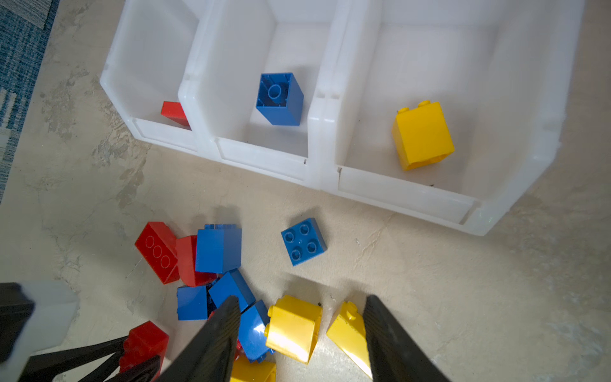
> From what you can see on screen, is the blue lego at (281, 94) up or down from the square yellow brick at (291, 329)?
up
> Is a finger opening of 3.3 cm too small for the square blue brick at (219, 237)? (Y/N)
Y
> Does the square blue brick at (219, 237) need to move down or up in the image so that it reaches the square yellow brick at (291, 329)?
down
